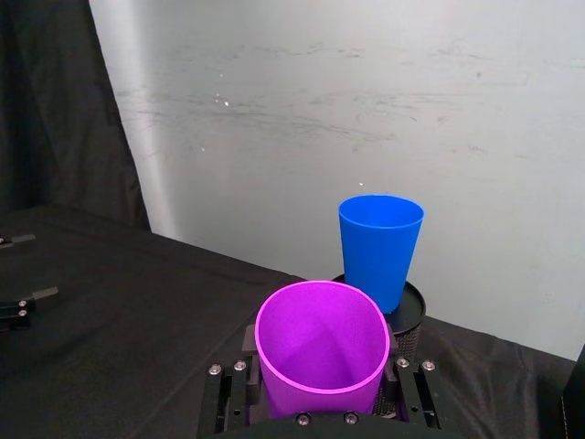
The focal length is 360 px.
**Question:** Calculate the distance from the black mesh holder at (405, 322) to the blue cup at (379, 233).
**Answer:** 8.1 cm

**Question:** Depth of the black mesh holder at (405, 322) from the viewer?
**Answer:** 27.6 cm

